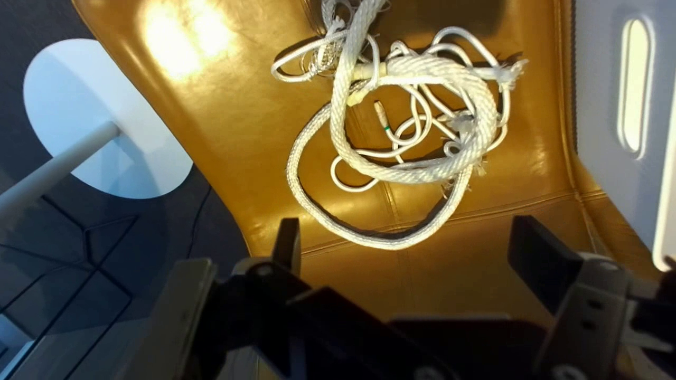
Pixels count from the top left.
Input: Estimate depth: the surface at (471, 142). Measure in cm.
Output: 42.6 centimeters.
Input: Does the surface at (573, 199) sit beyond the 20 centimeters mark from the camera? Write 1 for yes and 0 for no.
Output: 1
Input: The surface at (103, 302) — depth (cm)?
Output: 189.5 centimeters.
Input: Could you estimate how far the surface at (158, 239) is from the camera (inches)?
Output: 63.9 inches.
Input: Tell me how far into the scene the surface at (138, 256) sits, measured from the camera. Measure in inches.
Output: 66.9 inches.
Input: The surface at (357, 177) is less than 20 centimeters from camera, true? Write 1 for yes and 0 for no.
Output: 0
